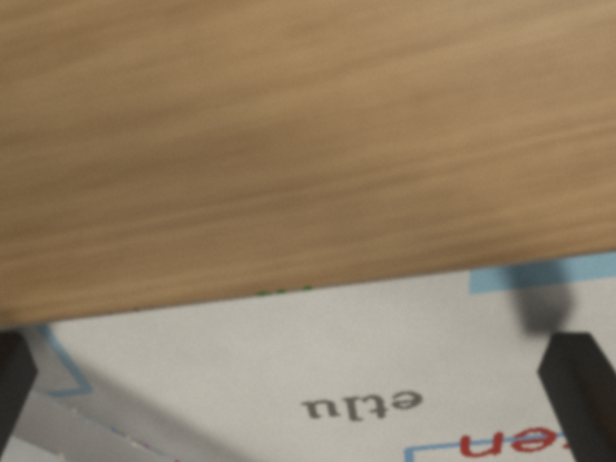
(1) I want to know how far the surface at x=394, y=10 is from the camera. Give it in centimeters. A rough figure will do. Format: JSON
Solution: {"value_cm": 8}
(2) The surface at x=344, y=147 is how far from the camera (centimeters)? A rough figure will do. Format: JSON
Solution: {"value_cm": 9}
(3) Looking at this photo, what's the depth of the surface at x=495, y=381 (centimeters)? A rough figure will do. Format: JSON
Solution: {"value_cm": 13}
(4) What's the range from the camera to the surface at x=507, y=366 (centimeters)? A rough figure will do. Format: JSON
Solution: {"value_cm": 13}
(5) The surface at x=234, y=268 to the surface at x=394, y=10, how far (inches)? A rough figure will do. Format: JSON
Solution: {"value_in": 2}
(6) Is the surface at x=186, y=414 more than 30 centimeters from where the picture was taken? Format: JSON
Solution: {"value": false}
